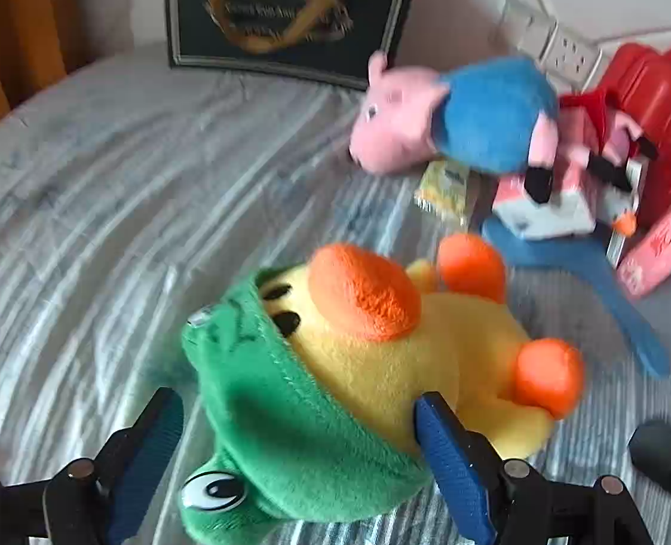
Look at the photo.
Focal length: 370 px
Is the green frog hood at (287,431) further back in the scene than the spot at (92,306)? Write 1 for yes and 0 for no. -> 0
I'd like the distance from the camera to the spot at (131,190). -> 24.7 centimetres
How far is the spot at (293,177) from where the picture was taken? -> 28.2 centimetres
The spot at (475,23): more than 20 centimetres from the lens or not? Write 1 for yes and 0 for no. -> 1
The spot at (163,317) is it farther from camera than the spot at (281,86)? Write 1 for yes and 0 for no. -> 0
